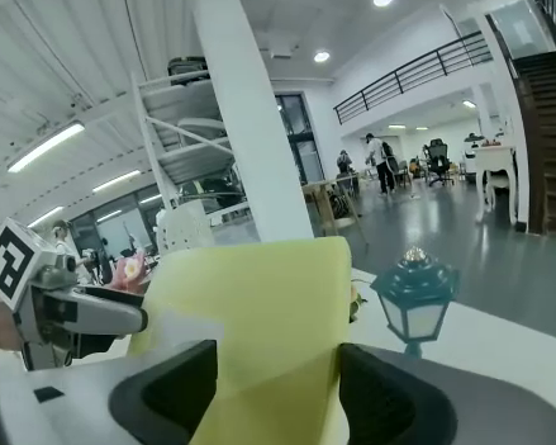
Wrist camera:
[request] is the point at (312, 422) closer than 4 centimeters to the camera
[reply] No.
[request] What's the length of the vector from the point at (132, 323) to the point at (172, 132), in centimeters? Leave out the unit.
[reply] 194.8
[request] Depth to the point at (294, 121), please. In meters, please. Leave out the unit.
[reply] 6.806
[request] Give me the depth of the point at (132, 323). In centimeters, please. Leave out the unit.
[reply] 12.9
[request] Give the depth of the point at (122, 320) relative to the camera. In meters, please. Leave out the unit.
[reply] 0.124
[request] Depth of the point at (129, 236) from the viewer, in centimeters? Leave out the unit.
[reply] 489.0
